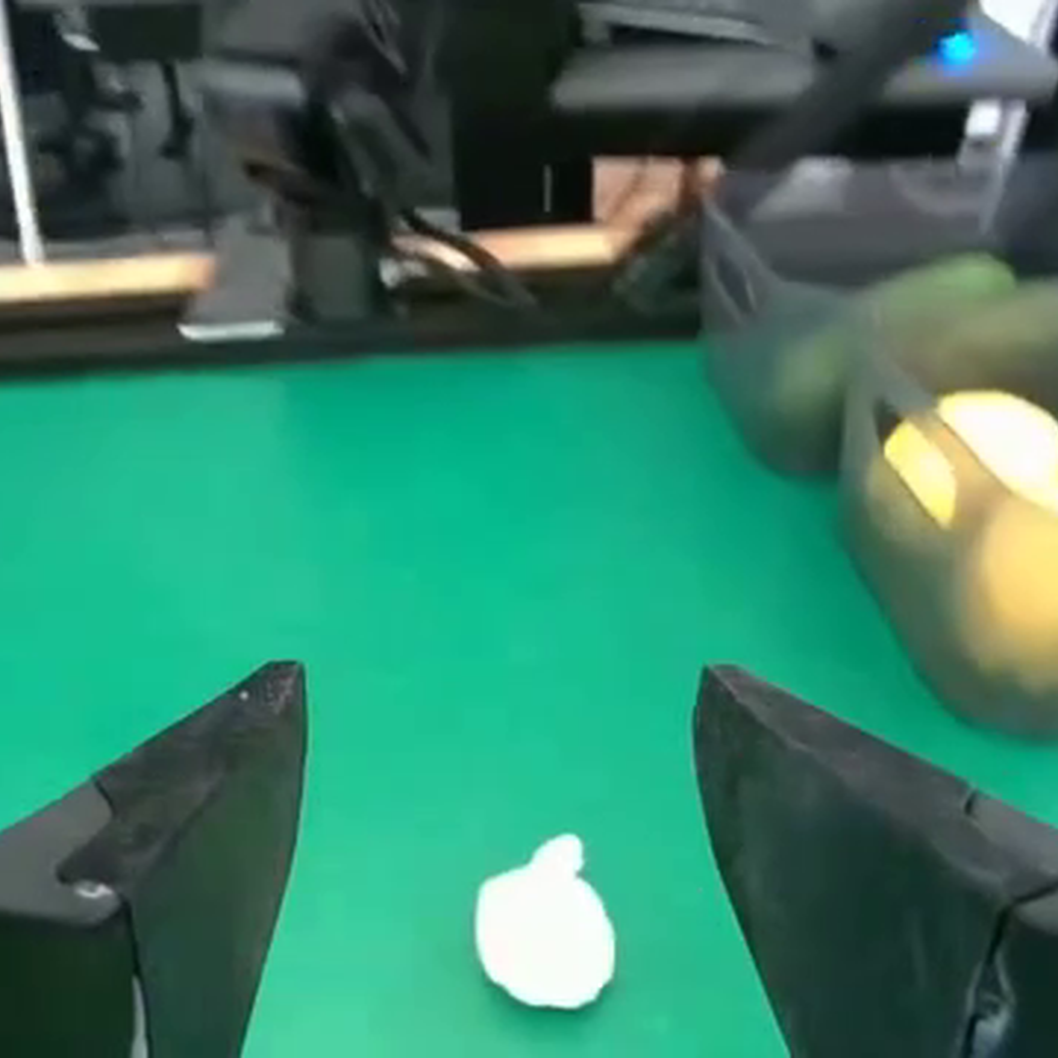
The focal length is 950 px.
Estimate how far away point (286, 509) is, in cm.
38.5
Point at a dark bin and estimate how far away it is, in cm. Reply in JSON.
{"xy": [1003, 571], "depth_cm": 25.7}
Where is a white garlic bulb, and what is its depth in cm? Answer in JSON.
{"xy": [545, 927], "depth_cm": 21.4}
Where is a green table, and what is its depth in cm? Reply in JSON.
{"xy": [357, 559], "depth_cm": 35.6}
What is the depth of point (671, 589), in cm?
33.4
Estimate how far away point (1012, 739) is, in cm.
27.3
